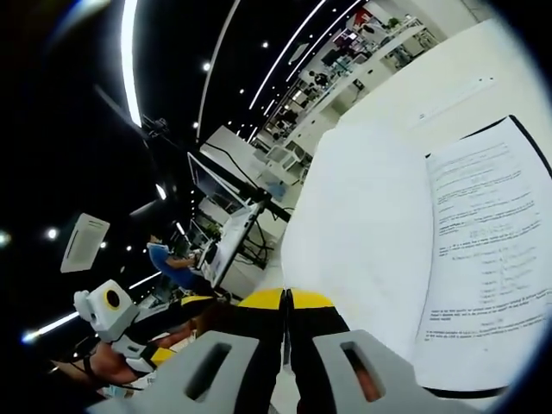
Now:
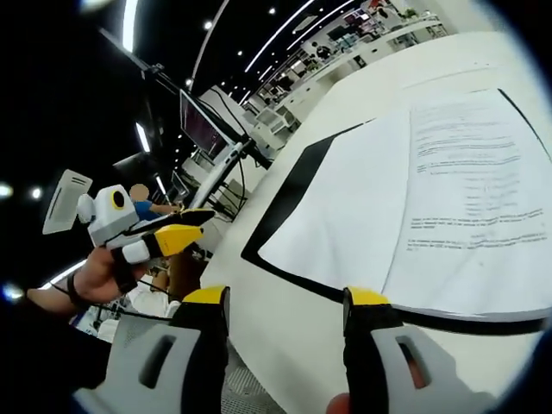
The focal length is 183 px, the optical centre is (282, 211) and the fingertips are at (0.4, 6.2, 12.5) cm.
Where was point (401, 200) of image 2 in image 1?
[423, 283]
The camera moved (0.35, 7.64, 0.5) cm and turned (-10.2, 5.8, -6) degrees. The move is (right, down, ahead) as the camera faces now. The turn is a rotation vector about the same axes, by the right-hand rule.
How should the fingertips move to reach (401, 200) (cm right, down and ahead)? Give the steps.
Match in image 1: (423, 283)
Lens distortion: too large to triangulate
Depth ≈ 15.0 cm
Right of the camera ≈ 11.5 cm
Down from the camera ≈ -1.0 cm
Offset = (right, down, depth) - fingertips = (11.5, -1.0, 15.0) - (0.4, 6.2, 12.5) = (11.1, -7.2, 2.5) cm
Between the fingers? no
